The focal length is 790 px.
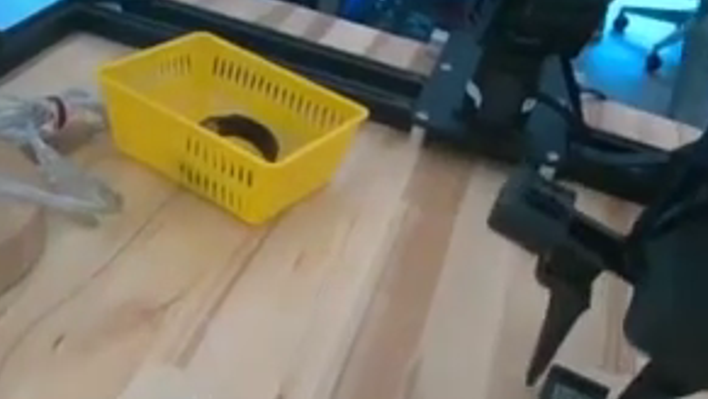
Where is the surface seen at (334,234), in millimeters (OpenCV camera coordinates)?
(-13, 24, 526)

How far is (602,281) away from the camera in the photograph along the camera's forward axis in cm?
54.3

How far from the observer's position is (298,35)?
790 mm

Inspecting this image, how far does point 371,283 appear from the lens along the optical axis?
0.491 m

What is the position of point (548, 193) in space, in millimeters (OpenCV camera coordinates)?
(91, -2, 371)

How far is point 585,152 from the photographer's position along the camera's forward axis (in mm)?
651

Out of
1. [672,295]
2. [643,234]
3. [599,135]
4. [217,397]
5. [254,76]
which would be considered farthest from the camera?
[599,135]

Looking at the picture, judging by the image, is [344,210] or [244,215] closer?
[244,215]

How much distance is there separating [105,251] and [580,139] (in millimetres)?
395

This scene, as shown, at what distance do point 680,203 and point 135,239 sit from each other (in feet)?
1.017

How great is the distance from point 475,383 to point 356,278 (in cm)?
10.3

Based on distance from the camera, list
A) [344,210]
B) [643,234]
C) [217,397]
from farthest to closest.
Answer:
[344,210]
[217,397]
[643,234]

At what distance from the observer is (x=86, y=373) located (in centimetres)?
38.7

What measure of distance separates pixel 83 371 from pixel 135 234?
0.117m

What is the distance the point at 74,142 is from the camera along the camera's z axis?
0.547 m

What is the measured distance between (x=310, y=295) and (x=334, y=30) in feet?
1.364

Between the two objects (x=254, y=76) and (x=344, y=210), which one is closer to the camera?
(x=344, y=210)

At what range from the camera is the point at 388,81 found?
71.2 centimetres

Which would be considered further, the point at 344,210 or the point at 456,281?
the point at 344,210

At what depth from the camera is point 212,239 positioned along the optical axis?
49.8 centimetres

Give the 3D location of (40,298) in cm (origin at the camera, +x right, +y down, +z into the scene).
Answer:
(-17.1, 5.4, 42.5)

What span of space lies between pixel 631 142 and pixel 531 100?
0.356 ft

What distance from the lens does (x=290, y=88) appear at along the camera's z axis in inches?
23.01
